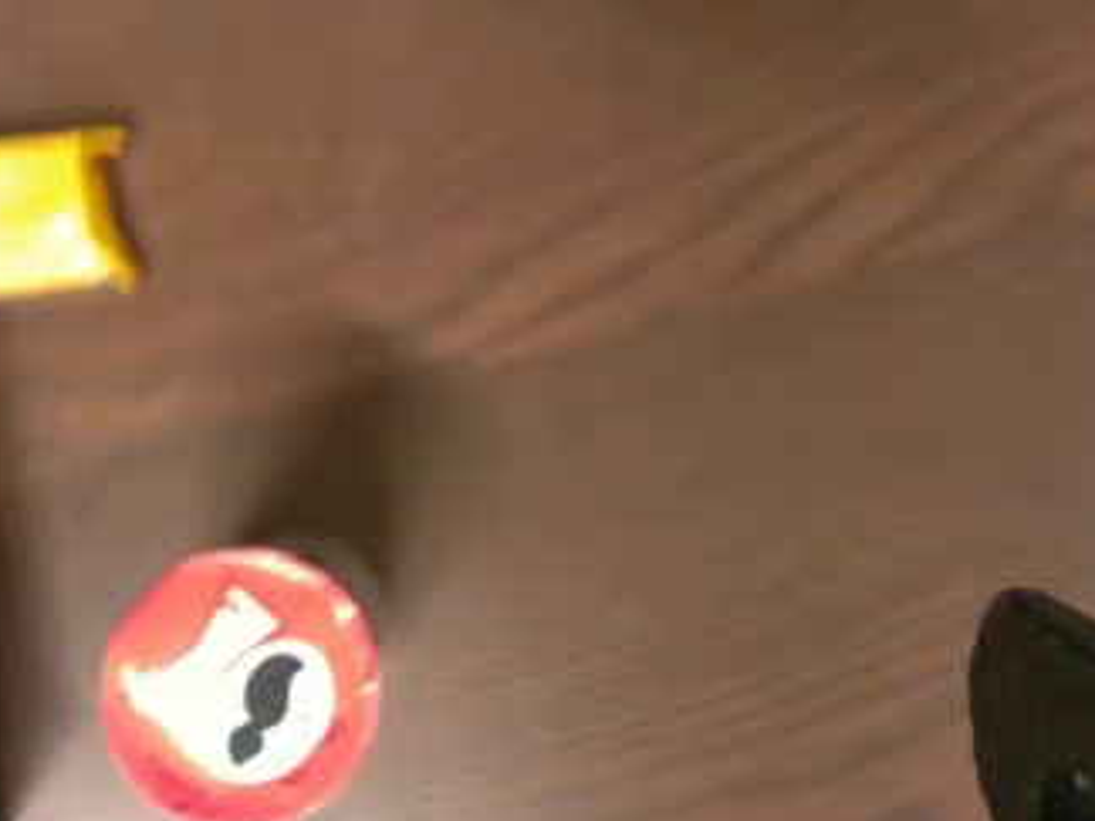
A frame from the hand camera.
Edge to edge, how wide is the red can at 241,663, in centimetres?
7.3 cm
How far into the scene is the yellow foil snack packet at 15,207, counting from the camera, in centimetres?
38.4 cm
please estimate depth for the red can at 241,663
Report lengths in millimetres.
286 mm
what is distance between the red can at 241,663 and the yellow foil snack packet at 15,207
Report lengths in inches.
7.3 in
